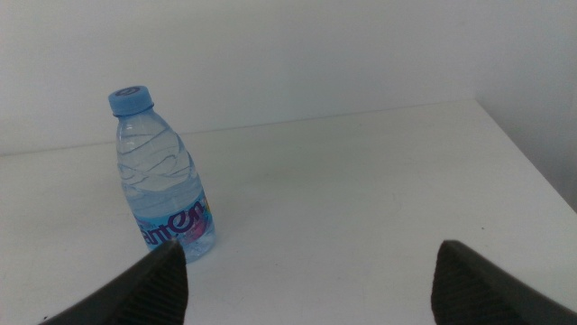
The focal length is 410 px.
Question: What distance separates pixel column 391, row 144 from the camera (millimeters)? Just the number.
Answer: 531

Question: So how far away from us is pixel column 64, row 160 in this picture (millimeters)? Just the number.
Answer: 654

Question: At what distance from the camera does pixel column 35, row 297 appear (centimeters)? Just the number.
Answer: 37.3

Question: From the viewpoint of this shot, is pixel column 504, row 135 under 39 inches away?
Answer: yes

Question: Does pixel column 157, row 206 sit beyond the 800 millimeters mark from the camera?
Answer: no

